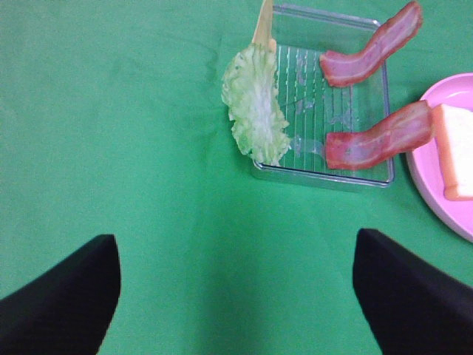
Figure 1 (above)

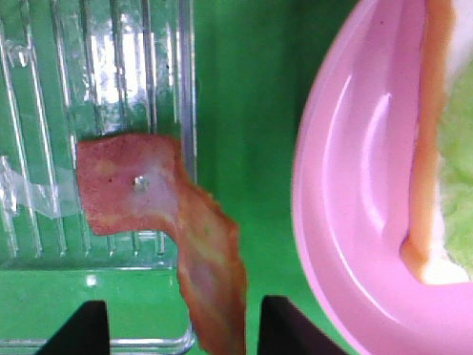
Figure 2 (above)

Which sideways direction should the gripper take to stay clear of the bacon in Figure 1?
Left
